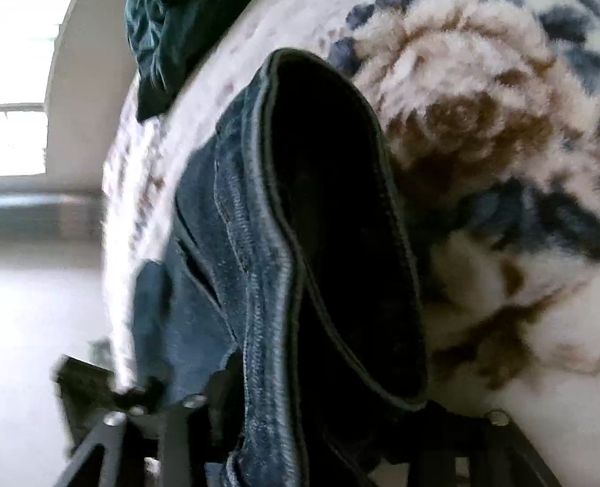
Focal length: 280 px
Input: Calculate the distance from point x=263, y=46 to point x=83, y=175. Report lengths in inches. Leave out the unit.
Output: 82.6
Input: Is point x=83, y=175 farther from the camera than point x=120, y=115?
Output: Yep
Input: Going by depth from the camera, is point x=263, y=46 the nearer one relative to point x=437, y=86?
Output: Nope
